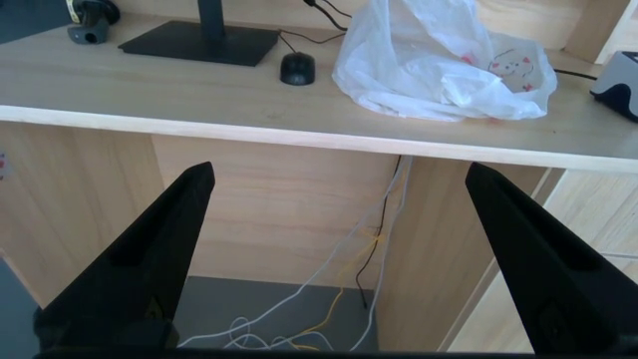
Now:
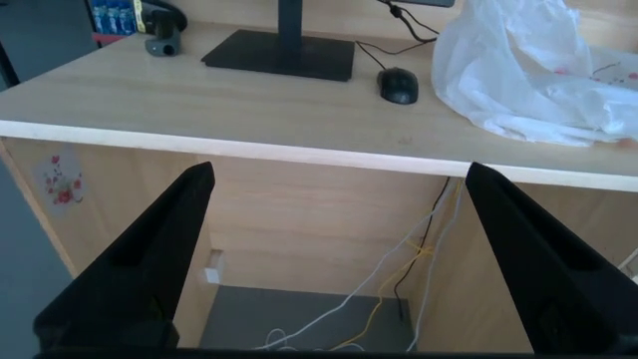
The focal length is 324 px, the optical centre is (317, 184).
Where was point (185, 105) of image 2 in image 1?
[86, 85]
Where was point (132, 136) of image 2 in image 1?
[24, 110]
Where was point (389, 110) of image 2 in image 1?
[282, 90]
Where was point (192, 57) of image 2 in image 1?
[114, 44]
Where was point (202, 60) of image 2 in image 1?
[120, 47]
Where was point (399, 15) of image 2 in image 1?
[313, 3]
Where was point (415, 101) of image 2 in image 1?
[311, 82]
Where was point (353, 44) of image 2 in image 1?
[278, 33]
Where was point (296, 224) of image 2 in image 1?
[255, 214]
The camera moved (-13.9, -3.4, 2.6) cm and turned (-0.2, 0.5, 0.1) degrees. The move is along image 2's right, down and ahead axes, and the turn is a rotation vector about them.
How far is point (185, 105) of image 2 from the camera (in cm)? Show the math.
Match in image 1: (86, 85)
Lens distortion: small
With the camera's turn undone = (86, 85) rotated by (0.2, -0.5, -0.1) degrees = (81, 84)
Disparity in x = 81 - 185 = -104 px
Pixels from centre = 81 - 317 = -236 px
Depth = (focal length * move right - pixels from centre * move ahead) / disparity = (324 * (-13.9) - (-236) * 2.6) / (-104) = (-4503.6 - (-613.6)) / (-104) = -3890 / (-104) = 37.4 cm
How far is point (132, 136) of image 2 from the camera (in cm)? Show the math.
Match in image 1: (24, 110)
Lens distortion: small
With the camera's turn undone = (24, 110) rotated by (0.2, -0.5, -0.1) degrees = (18, 109)
Disparity in x = 18 - 132 = -114 px
Pixels from centre = 18 - 317 = -299 px
Depth = (focal length * move right - pixels from centre * move ahead) / disparity = (324 * (-13.9) - (-299) * 2.6) / (-114) = (-4503.6 - (-777.4)) / (-114) = -3726.2 / (-114) = 32.7 cm
